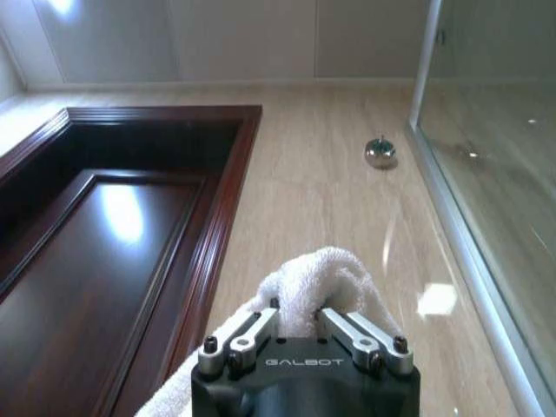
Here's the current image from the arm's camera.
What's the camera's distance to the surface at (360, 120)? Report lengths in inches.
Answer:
40.1 in
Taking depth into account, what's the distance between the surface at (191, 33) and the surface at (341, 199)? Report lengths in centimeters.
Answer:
88.3 cm
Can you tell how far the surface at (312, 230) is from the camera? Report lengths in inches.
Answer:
26.7 in
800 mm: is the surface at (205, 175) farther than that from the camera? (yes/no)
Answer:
yes
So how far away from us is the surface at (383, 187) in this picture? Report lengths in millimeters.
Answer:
768 mm
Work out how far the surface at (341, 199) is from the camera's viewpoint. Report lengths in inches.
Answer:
29.3 in
